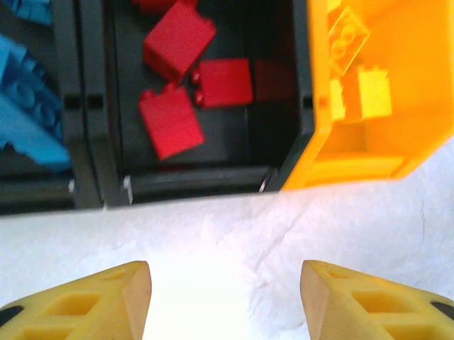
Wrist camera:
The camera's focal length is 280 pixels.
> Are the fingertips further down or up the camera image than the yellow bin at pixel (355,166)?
down
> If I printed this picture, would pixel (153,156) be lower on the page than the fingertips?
no
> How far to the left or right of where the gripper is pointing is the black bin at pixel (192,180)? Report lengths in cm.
left 2.0
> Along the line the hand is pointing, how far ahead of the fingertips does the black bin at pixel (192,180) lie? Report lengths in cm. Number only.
8.8
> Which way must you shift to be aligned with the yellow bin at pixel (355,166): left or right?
right
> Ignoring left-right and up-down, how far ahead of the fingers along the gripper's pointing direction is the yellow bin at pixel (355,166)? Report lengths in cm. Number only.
12.1
